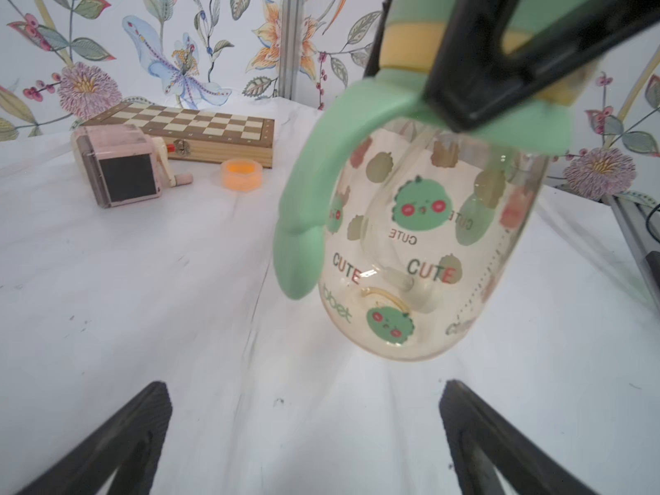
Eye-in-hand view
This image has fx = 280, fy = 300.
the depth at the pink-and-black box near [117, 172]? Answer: 24.2cm
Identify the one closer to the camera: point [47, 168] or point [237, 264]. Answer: point [237, 264]
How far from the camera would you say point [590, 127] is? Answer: 50.6cm
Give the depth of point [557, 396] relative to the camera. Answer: 20.2cm
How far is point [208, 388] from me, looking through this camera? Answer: 15.9cm
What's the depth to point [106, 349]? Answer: 16.2cm
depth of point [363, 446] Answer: 15.5cm
